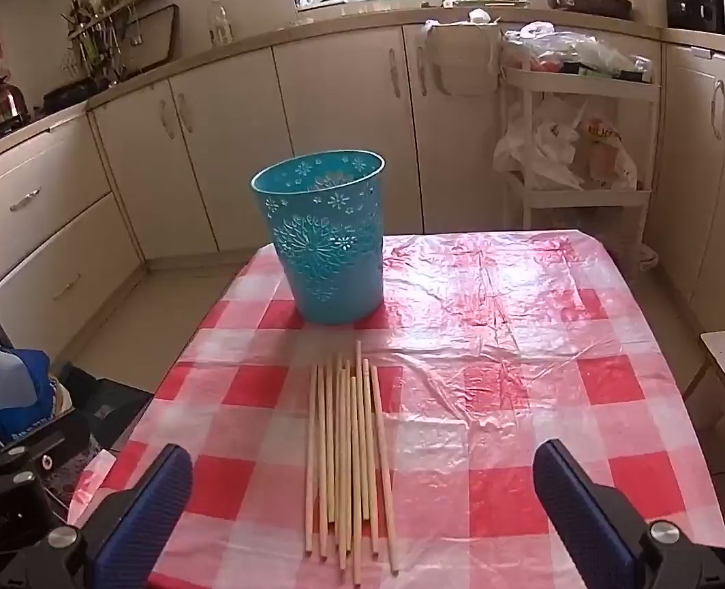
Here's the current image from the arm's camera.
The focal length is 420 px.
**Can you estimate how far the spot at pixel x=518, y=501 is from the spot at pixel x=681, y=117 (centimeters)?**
approx 110.4 centimeters

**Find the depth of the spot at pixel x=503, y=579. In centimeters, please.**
21.0 centimeters.

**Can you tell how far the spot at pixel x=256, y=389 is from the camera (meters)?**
The camera is 0.394 meters from the spot at pixel x=256, y=389.

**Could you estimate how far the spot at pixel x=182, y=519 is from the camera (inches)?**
That's 10.4 inches.

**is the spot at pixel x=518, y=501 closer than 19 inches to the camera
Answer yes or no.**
Yes.

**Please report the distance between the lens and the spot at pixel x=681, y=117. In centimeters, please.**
79.8 centimeters or so.

